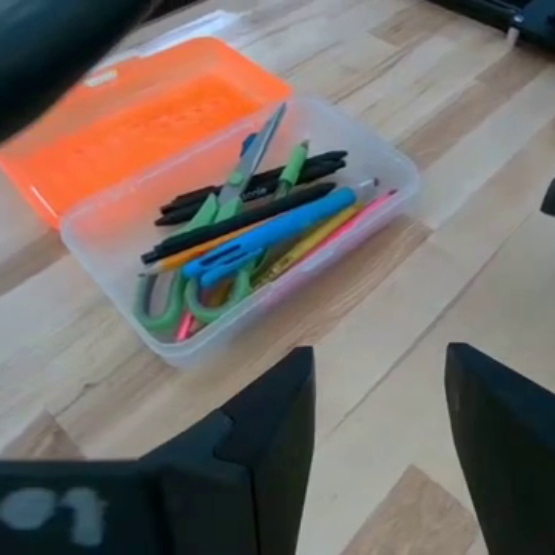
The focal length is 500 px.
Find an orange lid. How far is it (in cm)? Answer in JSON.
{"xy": [150, 102], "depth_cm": 43.9}
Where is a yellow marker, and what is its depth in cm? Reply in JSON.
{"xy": [309, 244], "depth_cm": 33.8}
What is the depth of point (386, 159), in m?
0.370
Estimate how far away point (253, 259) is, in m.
0.305
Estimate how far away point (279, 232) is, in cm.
31.4
